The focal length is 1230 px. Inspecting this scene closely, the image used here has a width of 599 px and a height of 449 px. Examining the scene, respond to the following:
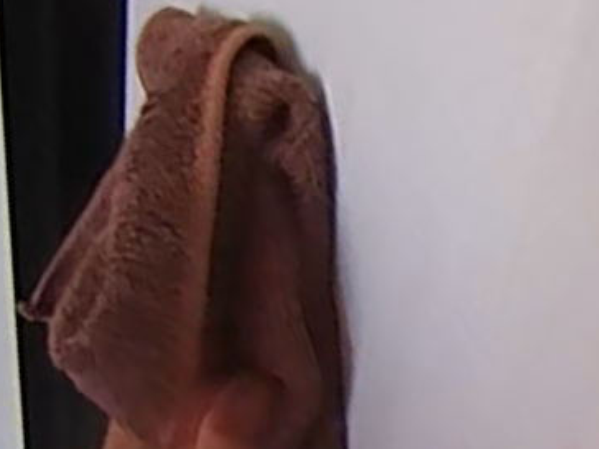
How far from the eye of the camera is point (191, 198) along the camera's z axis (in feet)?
0.788

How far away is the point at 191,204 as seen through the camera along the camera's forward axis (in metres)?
0.240

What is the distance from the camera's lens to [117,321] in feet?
0.775

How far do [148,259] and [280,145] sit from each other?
1.40 inches

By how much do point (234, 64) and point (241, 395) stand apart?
7.5cm

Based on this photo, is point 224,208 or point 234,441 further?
point 234,441

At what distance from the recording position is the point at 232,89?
24.9 cm

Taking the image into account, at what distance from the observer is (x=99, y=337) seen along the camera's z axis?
0.238m

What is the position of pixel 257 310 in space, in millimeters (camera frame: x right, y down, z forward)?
(-9, 17, 251)

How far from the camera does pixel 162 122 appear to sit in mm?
249

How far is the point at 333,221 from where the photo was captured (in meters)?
0.255

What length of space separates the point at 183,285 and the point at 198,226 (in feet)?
0.040

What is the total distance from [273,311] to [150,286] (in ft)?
0.094

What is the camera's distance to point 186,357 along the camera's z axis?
24.1 cm

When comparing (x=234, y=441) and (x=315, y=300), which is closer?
(x=315, y=300)

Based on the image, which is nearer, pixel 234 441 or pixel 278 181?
pixel 278 181

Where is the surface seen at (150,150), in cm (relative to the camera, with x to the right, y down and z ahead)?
(-3.0, -1.5, 24.6)

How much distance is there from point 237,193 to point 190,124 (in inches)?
0.66

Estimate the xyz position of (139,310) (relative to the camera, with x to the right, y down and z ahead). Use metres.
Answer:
(-0.031, 0.016, 0.236)

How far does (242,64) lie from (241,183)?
0.080ft

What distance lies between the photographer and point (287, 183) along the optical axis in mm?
250
